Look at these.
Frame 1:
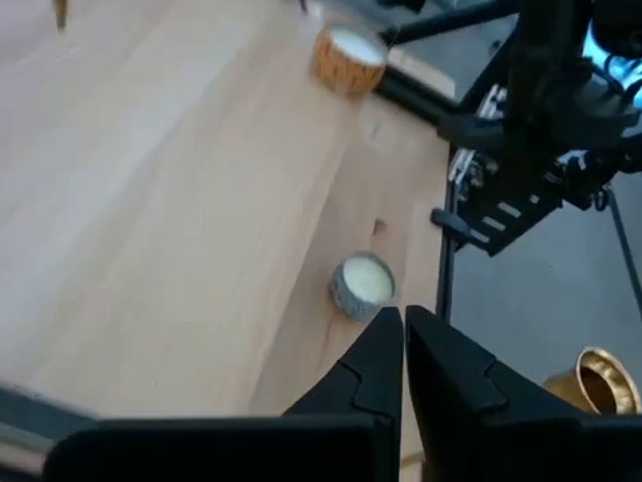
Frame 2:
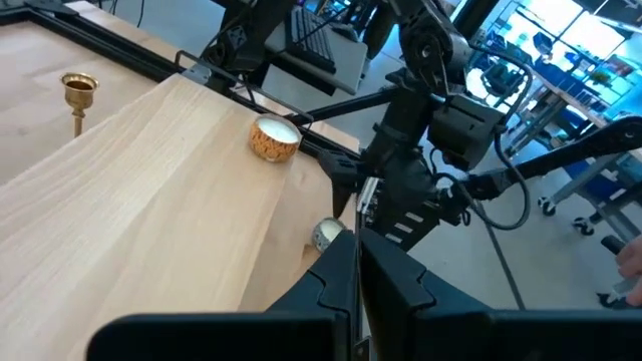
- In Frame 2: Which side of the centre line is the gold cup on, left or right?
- left
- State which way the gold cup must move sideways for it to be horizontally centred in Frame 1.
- left
